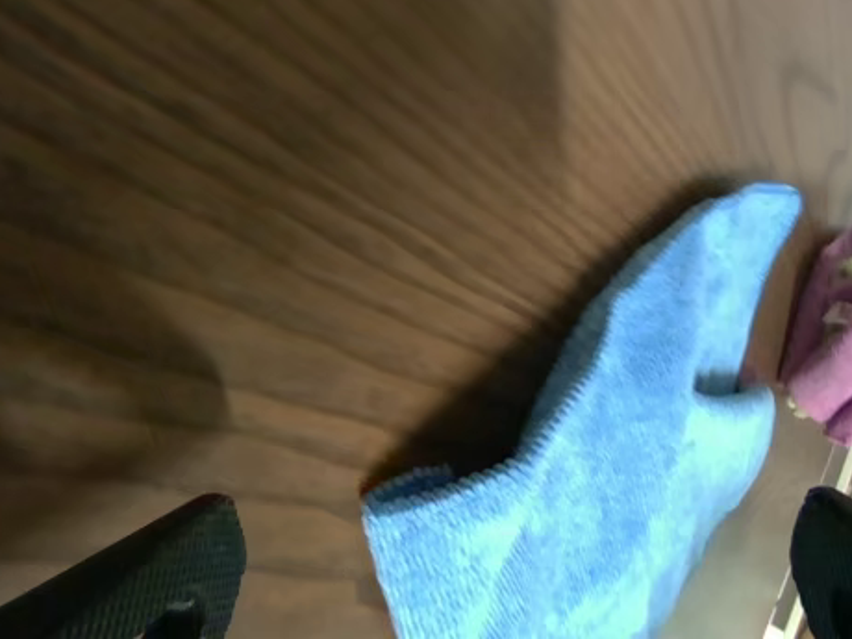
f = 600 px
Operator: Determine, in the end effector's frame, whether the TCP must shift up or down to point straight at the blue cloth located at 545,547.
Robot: Down.
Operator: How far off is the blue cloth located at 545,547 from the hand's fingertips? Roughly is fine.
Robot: 0.12 metres.
